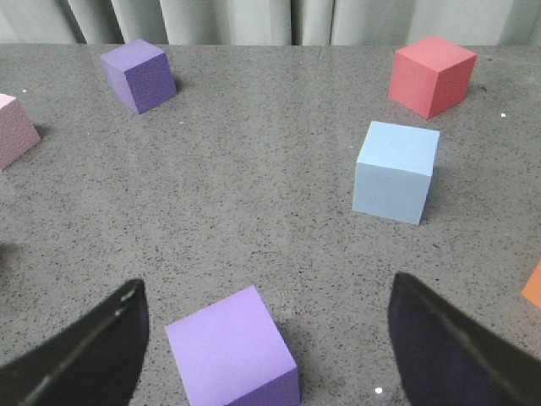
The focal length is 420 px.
> To push the orange block at (532, 289) away from the lilac block at (235, 361), which side of the orange block at (532, 289) does my hand go on, right or left, from the camera's view?
left
> In standard image pixel coordinates, would the check x(the orange block at (532, 289)) < x(the red cube at (433, 68)) pass?
no
> With pixel columns counted from the left edge, is the centre column minus the red cube at (433, 68)'s column positive or negative?
negative
